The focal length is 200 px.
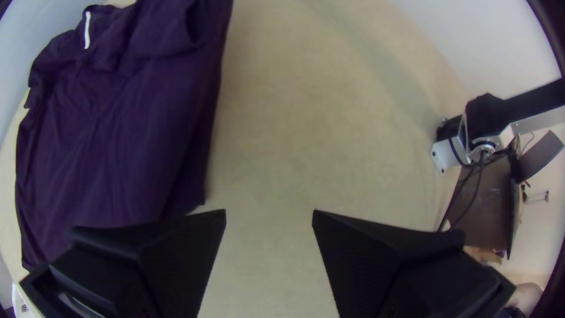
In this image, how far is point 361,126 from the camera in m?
0.238

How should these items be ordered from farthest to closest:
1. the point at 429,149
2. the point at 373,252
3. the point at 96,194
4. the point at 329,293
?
the point at 429,149, the point at 329,293, the point at 96,194, the point at 373,252

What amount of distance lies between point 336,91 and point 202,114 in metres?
0.167

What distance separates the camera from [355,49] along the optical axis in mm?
258

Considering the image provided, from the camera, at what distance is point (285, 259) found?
20.2 cm

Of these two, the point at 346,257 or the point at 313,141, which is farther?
the point at 313,141

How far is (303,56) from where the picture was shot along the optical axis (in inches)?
9.46

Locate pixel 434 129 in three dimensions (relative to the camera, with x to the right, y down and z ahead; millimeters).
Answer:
(291, -59, 265)

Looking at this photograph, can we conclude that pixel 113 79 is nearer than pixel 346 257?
No

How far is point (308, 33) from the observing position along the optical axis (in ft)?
0.814

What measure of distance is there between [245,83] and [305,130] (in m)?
0.088

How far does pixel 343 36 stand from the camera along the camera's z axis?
0.258 meters

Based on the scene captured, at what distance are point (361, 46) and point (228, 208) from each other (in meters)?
0.306

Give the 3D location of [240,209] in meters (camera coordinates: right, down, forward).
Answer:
(-0.028, 0.048, 0.203)

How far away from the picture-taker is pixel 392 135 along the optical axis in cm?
24.5

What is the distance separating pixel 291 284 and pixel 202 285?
0.157 meters

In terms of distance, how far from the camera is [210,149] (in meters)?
0.208

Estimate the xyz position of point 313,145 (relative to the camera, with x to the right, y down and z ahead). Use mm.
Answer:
(51, -20, 224)

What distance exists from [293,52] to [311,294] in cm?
30.5

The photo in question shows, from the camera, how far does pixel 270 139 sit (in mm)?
218

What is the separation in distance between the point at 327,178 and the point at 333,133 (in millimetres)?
55

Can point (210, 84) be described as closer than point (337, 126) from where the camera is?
Yes

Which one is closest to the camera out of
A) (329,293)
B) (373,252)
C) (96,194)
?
(373,252)
